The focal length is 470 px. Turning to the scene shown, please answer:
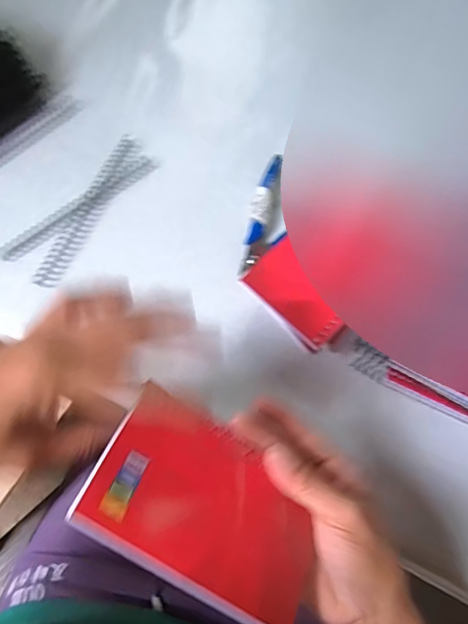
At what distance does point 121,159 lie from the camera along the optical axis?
1.466 feet

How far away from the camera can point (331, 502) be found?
0.260 meters

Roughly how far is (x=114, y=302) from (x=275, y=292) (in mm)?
134

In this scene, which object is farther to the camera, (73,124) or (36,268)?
(73,124)

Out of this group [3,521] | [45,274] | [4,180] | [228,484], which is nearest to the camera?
[228,484]

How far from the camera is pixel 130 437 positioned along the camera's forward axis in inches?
9.36

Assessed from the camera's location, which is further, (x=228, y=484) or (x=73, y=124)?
(x=73, y=124)

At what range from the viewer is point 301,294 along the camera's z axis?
14.28 inches

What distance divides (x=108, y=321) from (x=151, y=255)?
159 mm

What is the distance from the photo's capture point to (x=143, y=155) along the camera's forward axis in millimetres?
452

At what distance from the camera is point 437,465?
0.348 m

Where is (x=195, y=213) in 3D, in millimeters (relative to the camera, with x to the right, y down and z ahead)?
(-35, -90, 437)

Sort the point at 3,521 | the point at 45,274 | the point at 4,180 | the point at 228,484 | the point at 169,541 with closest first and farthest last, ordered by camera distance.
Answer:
the point at 169,541 → the point at 228,484 → the point at 45,274 → the point at 4,180 → the point at 3,521

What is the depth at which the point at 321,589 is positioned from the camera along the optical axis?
260 mm

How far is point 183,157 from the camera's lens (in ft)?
1.524

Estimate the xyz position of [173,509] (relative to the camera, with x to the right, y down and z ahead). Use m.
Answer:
(-0.031, 0.100, 0.238)

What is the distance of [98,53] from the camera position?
1.629 feet

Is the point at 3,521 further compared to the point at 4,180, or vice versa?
the point at 3,521

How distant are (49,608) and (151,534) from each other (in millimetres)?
273

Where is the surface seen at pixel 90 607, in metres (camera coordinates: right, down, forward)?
(-0.127, 0.263, 0.415)

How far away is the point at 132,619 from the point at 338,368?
0.284 metres

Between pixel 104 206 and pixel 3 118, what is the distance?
14.1cm

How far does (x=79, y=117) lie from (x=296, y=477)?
400mm
